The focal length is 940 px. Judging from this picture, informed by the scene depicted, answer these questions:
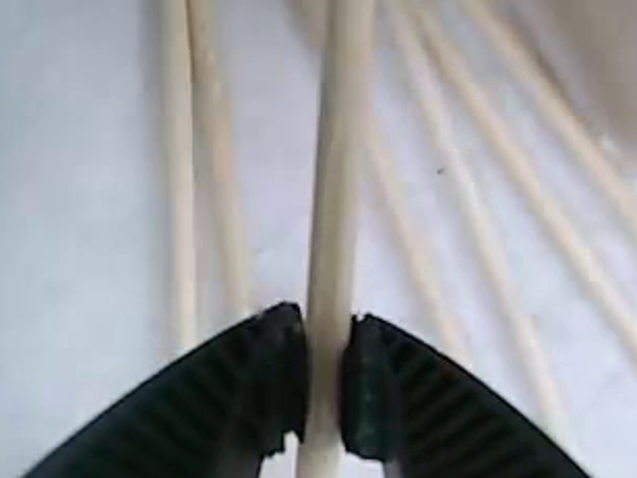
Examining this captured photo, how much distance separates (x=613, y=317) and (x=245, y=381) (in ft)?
0.553

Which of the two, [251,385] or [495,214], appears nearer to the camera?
[251,385]

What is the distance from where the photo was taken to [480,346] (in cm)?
25.0

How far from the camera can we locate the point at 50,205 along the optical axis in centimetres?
21.3

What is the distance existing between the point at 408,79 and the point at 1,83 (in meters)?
0.097

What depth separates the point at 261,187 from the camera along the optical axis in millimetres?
227

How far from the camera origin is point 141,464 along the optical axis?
0.100 meters

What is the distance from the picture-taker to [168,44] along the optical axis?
0.216 meters

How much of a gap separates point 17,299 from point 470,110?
0.391 ft

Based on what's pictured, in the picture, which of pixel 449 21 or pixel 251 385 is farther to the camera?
pixel 449 21

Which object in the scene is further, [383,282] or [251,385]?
[383,282]

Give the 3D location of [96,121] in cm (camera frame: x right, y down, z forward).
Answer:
(-5.1, -2.7, 21.4)

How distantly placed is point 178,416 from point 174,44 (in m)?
0.128

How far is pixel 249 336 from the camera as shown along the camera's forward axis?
0.126m

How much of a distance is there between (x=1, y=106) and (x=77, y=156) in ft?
0.065

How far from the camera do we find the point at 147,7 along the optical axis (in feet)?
0.705

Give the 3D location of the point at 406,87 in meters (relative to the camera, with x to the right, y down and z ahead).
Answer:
(0.022, -0.038, 0.235)

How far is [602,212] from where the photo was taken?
0.255m

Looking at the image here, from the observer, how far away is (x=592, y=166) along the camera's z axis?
0.815ft

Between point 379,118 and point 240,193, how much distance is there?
0.040 meters

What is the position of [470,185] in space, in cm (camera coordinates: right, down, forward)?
(3.9, -1.4, 24.2)
